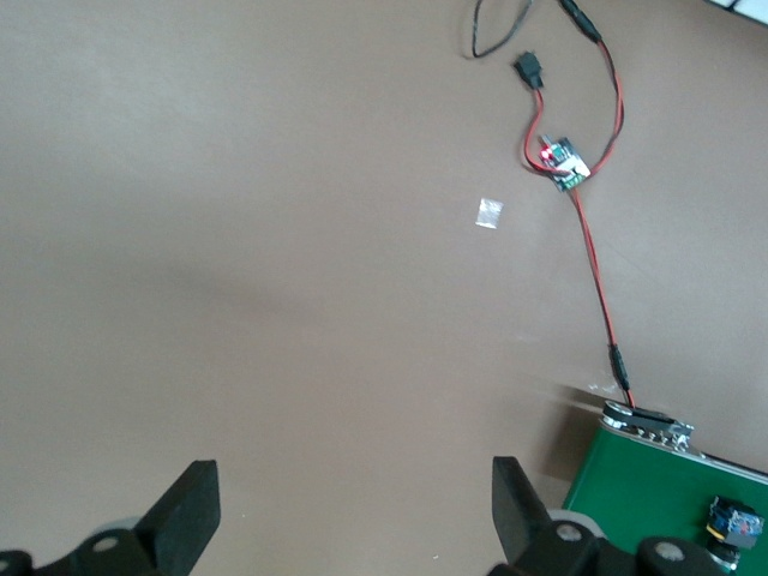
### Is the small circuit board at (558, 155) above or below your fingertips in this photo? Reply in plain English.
In the photo, the small circuit board at (558, 155) is above the fingertips.

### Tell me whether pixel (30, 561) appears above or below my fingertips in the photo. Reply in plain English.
In the photo, pixel (30, 561) is below the fingertips.

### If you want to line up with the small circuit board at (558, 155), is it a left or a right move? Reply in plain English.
From the hand's current position, the small circuit board at (558, 155) is to the right.

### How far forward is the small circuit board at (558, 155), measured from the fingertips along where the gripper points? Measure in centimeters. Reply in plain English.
Depth-wise, along the approach, the small circuit board at (558, 155) lies in front of the fingers by 35.6 centimeters.

